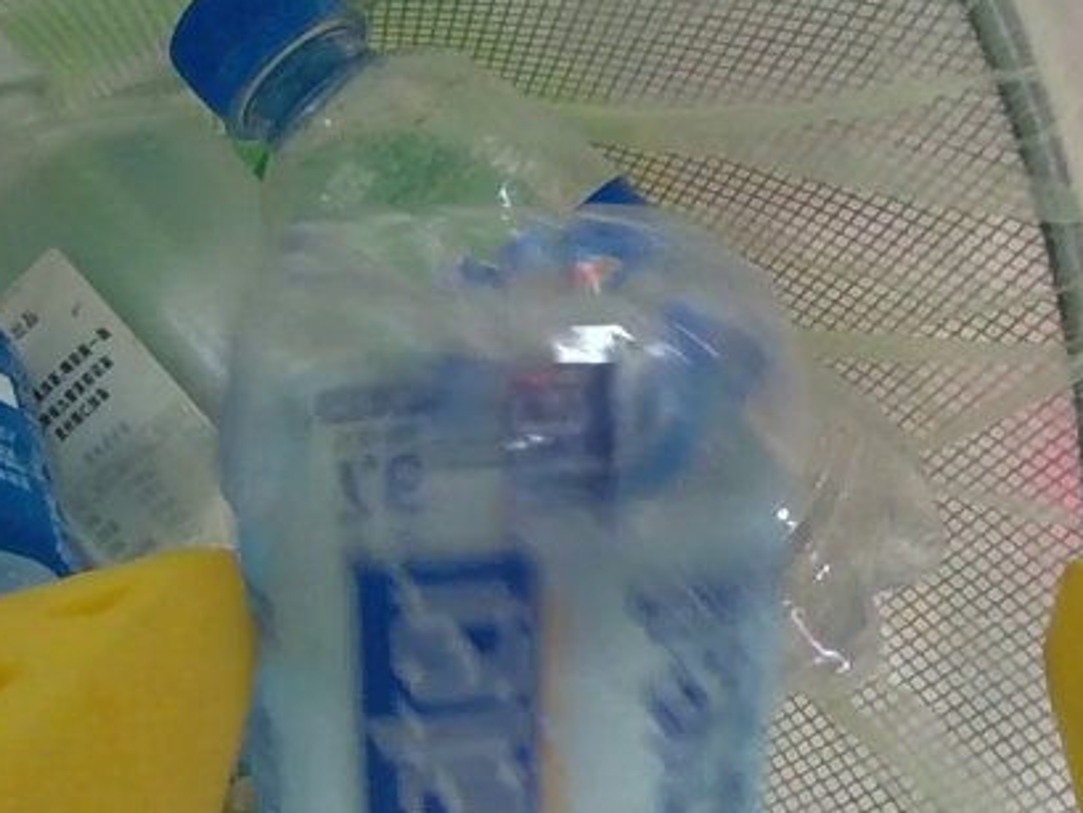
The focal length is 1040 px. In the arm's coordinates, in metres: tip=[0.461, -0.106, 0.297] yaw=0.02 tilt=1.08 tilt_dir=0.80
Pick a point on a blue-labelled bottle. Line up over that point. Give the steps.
Blue-labelled bottle: pixel (501, 713)
Where the gripper would land: (605, 601)
Offset right in the image ≈ -0.005 m
Offset up in the image ≈ -0.010 m
Image right, in the arm's axes = (cos(yaw), sin(yaw)) = (cos(0.02), sin(0.02)) = (1.000, 0.020)
Image up, in the arm's axes = (-sin(yaw), cos(yaw)) = (-0.020, 1.000)
Move = offset right · image right + offset up · image up = -0.005 · (1.000, 0.020) + (-0.010) · (-0.020, 1.000) = (-0.005, -0.010) m
New position = tip + move = (0.461, -0.106) + (-0.005, -0.010) = (0.456, -0.116) m
Length of the move = √((-0.005)² + (-0.010)²) = 0.011 m
Lined up to begin with (within 0.02 m)? 0.011 < 0.02, so yes
